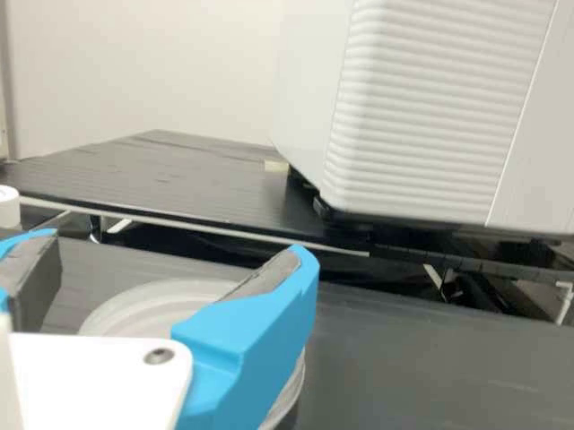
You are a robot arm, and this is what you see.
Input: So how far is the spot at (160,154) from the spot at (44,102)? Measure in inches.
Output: Approx. 19.2 inches
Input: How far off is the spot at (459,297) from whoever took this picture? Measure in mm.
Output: Approx. 599 millimetres
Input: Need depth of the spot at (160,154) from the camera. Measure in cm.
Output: Approx. 60.4 centimetres
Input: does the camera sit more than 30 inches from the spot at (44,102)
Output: Yes
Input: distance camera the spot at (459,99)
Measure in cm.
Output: Approx. 27.7 centimetres
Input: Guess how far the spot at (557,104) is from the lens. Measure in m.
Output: Approx. 0.284 metres
